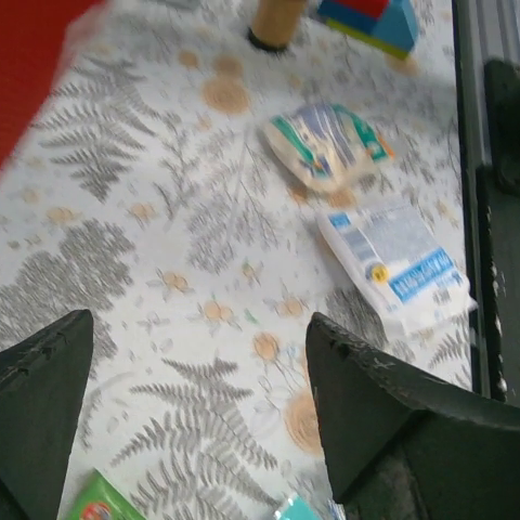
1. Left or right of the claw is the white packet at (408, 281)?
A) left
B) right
B
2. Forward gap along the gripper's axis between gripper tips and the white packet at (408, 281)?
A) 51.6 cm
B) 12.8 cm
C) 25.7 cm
B
